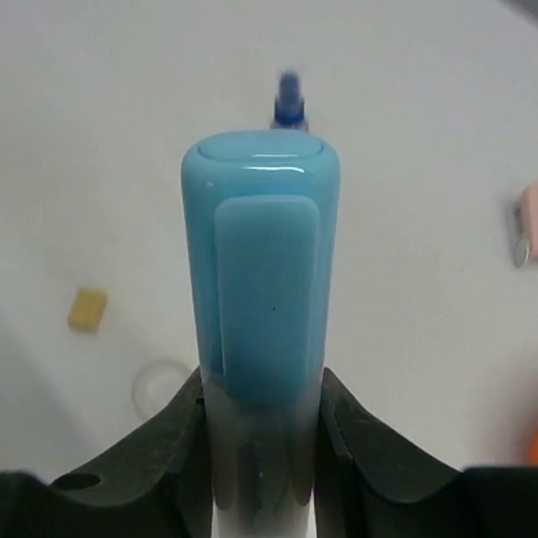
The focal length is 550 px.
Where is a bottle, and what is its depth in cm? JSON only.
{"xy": [291, 101], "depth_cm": 38.5}
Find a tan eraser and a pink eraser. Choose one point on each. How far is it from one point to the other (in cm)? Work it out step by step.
Tan eraser: pixel (87, 309), depth: about 43.5 cm
Pink eraser: pixel (537, 221), depth: about 43.1 cm
Difference in the image plane: about 36.5 cm
Depth difference = 43.5 - 43.1 = 0.4 cm
Distance = sqrt(difference in the image plane^2 + depth difference^2) = sqrt(36.5^2 + 0.4^2) = 36.5 cm
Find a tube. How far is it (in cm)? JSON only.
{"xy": [262, 332], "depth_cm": 9.4}
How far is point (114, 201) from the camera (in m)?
0.49
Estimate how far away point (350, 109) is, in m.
0.52
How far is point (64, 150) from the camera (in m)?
0.51
